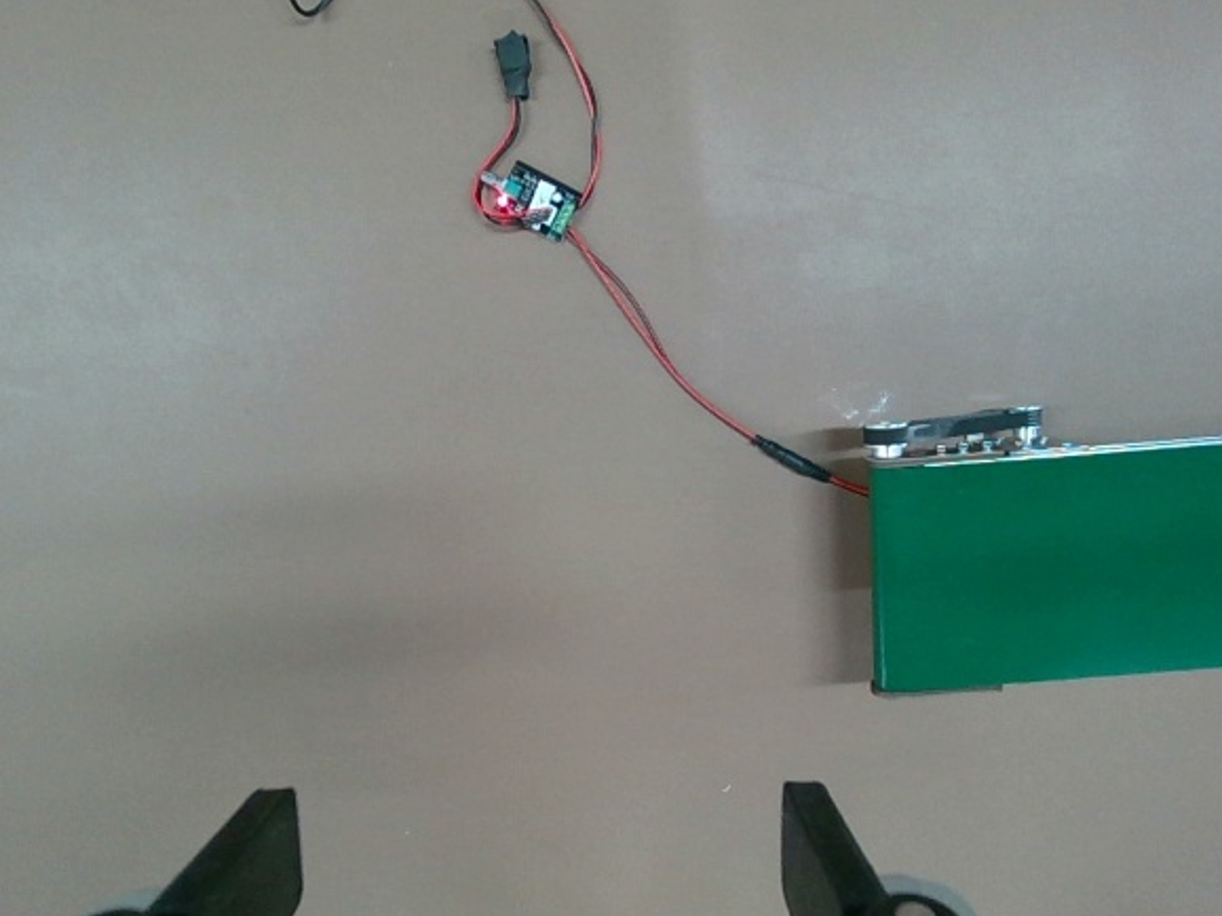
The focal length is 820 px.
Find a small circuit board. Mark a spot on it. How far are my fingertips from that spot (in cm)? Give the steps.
Where the fingertips would meet: pixel (546, 804), depth ~ 16.4 cm
Small circuit board: pixel (537, 191), depth ~ 53.6 cm
Ahead = object depth - fingertip depth = 53.6 - 16.4 = 37.2 cm
Right of the fingertips ~ -2.9 cm
Down from the fingertips ~ -26.2 cm
Total distance = sqrt(ahead**2 + right**2 + down**2) = sqrt(37.2**2 + (-2.9)**2 + (-26.2)**2) = 45.6 cm
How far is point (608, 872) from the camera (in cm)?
64.0
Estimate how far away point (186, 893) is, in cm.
11.5
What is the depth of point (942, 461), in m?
0.507
